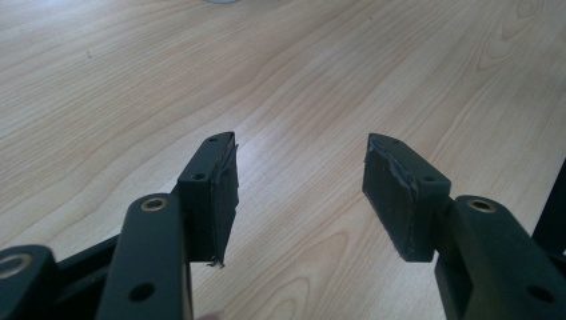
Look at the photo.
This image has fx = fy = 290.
- what is distance between the surface at (446, 204) and the surface at (108, 162)
- 17.5 centimeters
- Under 13 centimeters from the camera, the surface at (485, 116)? (Y/N)
- N
- Which is at a greater distance from the camera, the surface at (390, 144) or the surface at (446, 204)?
- the surface at (390, 144)
- Depth of the surface at (272, 267) from the viewer?
- 16.2 centimeters
- The surface at (152, 24) is how far from the camera?
- 22.4 centimeters
